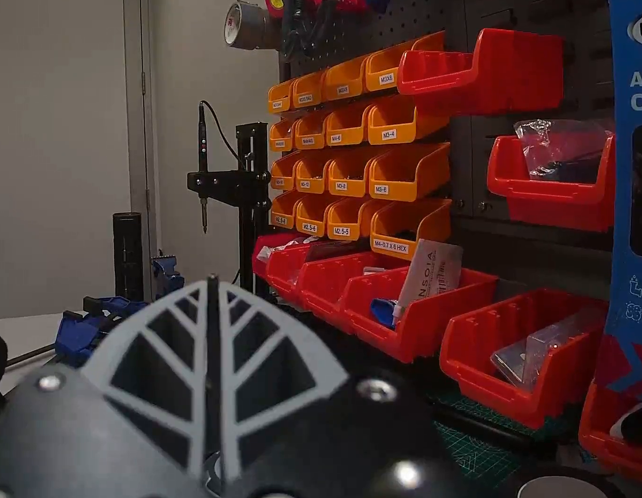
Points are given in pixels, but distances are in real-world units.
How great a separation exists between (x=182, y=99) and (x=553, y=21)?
163.2cm

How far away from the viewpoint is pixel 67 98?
6.760ft

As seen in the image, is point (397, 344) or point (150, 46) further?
point (150, 46)

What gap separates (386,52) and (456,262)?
12.15 inches

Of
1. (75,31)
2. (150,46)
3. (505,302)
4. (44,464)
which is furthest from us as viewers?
(150,46)

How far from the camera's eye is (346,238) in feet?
2.381

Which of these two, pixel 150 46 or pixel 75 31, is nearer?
pixel 75 31

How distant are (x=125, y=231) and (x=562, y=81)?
755 millimetres

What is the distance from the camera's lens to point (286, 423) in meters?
0.077

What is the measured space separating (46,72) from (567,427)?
2.427 meters

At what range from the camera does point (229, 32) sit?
85.0 cm

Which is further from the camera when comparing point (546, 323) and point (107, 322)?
point (107, 322)

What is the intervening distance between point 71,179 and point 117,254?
1.581m

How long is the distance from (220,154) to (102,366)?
1.548 m

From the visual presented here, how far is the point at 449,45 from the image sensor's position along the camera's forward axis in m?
0.620

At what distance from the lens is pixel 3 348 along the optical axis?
0.161 metres

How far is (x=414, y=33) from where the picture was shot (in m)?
0.667

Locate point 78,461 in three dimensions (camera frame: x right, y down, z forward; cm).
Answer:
(-3.3, 3.1, 6.0)

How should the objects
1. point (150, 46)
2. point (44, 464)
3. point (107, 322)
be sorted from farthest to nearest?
point (150, 46)
point (107, 322)
point (44, 464)

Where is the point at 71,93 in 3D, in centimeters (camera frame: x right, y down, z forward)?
(-125.5, -77.4, 206.6)

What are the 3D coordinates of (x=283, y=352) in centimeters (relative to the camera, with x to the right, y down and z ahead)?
(-0.7, 2.1, 9.3)

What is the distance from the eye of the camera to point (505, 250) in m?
0.614

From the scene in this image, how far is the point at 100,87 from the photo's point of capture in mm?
2145
